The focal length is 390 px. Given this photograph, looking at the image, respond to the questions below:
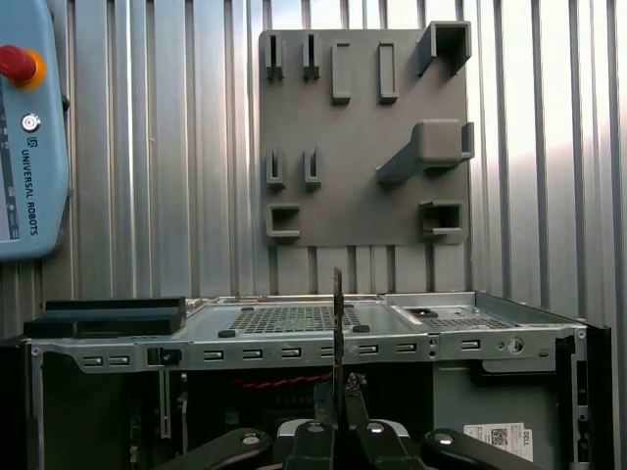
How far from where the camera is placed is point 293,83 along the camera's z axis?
15.16 inches

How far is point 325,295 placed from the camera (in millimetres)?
379

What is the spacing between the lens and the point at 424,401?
25.5 cm

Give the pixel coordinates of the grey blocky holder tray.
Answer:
(361, 147)

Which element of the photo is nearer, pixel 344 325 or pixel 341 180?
pixel 344 325

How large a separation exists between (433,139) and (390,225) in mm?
148

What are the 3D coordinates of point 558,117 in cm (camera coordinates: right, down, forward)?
(25.5, -12.8, 39.7)

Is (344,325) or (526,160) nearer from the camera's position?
(344,325)

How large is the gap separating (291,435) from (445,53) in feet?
1.29

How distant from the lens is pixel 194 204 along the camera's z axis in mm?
388

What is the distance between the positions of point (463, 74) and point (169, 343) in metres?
0.37

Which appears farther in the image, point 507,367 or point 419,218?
point 419,218

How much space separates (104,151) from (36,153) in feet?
0.19

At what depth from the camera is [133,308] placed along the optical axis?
0.832 feet

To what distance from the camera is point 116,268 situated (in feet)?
1.26

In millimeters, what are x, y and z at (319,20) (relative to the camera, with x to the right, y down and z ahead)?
(8, -225, 393)

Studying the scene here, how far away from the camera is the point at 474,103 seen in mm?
394

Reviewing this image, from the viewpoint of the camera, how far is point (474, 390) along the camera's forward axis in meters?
0.24
